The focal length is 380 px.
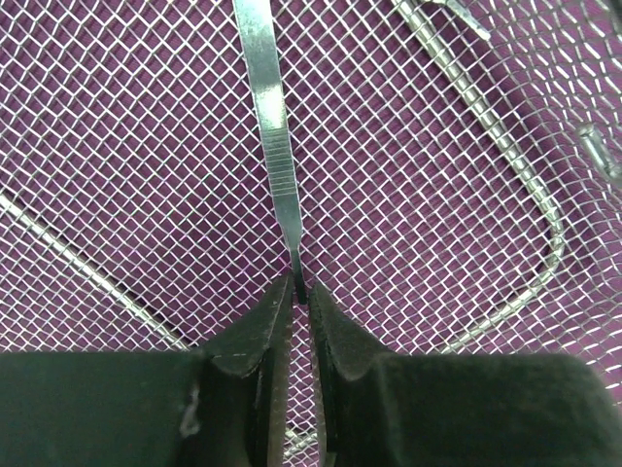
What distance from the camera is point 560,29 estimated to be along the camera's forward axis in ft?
0.393

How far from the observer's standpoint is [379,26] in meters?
0.120

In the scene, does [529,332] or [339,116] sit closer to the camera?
[339,116]

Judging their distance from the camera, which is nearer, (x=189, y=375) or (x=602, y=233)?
(x=189, y=375)

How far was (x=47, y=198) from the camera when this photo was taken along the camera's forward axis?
0.145m

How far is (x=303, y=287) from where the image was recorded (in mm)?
152

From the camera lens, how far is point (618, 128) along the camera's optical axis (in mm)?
130

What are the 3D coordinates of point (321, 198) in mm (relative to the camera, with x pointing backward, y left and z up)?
(-143, -6, 14)

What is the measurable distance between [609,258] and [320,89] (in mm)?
131

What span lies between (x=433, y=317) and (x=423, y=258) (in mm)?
29

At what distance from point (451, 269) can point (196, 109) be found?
11.4 centimetres

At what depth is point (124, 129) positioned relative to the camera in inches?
5.29

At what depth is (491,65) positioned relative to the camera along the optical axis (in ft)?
0.406

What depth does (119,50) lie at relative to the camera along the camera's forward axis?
0.124 metres

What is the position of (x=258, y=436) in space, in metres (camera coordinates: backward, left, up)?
(-0.063, 0.008, -0.034)

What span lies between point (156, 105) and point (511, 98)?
12.1cm

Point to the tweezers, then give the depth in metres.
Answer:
(274, 136), 0.131 metres

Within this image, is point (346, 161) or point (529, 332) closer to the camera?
point (346, 161)
